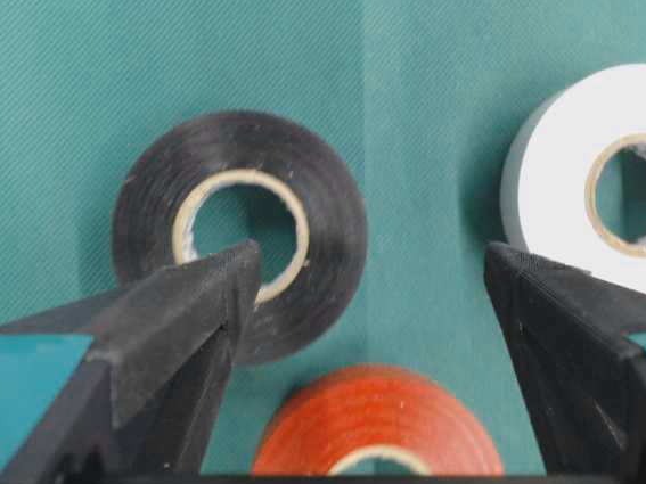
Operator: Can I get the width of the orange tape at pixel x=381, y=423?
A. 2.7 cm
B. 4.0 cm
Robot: A
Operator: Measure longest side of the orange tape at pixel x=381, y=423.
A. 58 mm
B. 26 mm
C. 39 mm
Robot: A
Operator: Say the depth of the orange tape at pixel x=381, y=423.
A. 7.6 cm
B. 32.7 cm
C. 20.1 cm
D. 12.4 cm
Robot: C
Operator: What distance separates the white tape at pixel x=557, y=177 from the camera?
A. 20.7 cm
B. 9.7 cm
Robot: A
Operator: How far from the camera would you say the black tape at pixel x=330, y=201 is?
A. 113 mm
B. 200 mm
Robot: B
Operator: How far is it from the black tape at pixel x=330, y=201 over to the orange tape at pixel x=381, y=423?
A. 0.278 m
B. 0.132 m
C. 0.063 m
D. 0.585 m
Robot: C
